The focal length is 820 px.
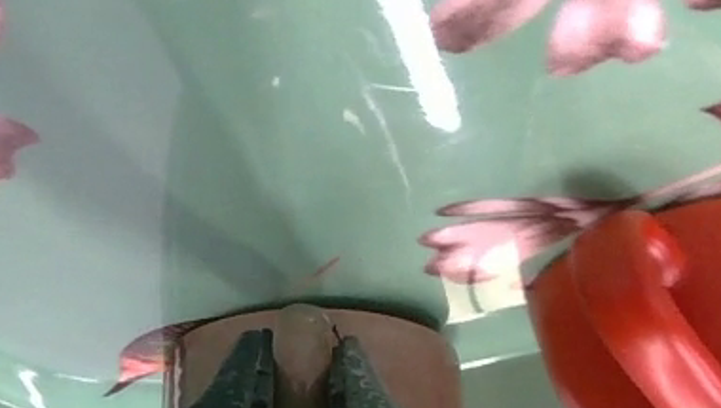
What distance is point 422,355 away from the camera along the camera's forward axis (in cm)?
16.7

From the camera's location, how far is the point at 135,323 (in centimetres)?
16.1

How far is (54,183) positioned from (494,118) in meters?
0.063

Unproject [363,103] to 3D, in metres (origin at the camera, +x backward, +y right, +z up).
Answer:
(-0.108, 0.000, 0.013)

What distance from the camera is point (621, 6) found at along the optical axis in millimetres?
98

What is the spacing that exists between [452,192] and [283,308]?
0.047 m

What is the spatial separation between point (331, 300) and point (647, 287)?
2.42 inches

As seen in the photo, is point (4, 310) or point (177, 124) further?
point (4, 310)

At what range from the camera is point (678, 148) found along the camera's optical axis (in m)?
0.128

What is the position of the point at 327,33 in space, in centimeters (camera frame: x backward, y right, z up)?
(-9.6, -0.4, 2.0)

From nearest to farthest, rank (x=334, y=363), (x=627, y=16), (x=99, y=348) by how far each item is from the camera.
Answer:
(x=627, y=16) < (x=334, y=363) < (x=99, y=348)

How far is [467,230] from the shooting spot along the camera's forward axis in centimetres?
14.3

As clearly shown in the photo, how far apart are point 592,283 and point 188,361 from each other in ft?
0.266

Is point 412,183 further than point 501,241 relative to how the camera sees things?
No

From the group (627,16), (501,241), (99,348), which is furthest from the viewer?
(99,348)

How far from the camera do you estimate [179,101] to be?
103 millimetres

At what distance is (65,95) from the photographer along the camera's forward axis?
0.099m

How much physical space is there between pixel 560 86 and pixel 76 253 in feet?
0.266

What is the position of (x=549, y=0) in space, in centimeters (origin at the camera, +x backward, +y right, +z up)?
(-9.6, 2.2, 2.3)

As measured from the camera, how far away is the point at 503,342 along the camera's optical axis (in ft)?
0.636

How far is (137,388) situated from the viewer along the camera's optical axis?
19.3 cm

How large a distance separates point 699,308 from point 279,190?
0.235ft

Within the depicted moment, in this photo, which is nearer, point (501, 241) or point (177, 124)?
point (177, 124)
